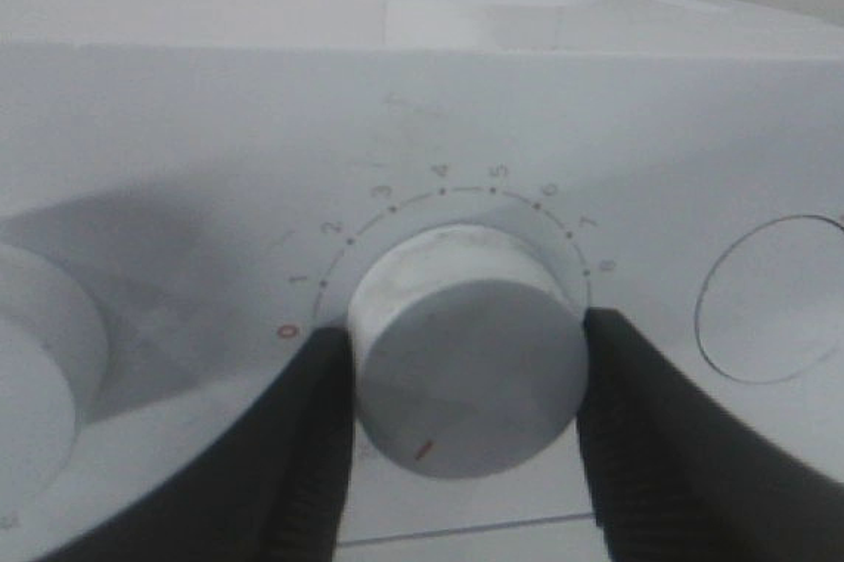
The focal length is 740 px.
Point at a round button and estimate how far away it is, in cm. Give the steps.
Position in the image: (781, 297)
Endpoints: (726, 375), (831, 221)
Apparent size = sqrt((831 - 726)^2 + (375 - 221)^2) = 186 px
Physical size: about 3.5 cm
Depth = focal length * physical size / apparent size = 740 * 3.5 / 186 = 13.9 cm
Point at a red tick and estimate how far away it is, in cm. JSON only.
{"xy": [428, 449], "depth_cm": 11.2}
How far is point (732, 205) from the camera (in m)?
0.13
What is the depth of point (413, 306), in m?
0.10
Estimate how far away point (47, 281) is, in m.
0.10
